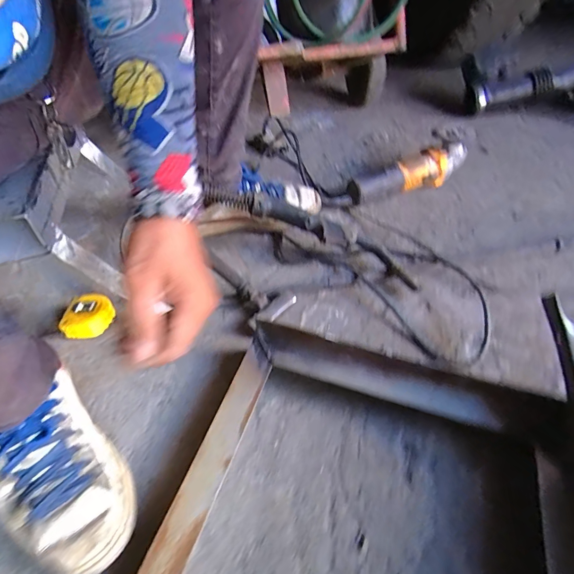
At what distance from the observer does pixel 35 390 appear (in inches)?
13.04

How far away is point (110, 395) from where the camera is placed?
1.527 ft

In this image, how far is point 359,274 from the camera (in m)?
0.583

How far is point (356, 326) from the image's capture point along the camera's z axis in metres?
0.537

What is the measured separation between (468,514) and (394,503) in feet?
0.227

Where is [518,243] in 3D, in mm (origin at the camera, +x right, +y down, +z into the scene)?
(408, -76, 644)

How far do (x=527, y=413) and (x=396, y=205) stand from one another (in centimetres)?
47.9

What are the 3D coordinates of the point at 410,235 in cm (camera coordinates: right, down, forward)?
(22.2, -9.2, 65.4)

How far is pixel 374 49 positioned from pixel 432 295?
2.019 feet

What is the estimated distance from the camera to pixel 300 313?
0.567 m

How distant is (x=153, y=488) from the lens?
39.8 cm

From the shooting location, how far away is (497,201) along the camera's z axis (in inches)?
30.23

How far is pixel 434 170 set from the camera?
747 mm

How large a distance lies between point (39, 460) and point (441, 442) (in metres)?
0.412

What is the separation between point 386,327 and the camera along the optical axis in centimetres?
53.5

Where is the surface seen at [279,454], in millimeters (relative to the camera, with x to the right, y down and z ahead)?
(-9, 189, 413)

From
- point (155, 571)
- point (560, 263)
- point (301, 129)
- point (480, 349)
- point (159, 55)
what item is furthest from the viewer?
point (301, 129)

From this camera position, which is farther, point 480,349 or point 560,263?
point 560,263

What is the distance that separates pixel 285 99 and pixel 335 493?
77.4 centimetres

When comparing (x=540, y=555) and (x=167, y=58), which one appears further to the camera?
(x=540, y=555)

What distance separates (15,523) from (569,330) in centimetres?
55.9

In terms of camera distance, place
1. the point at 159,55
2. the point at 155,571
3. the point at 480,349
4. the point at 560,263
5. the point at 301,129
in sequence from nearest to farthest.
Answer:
the point at 159,55 < the point at 155,571 < the point at 480,349 < the point at 560,263 < the point at 301,129
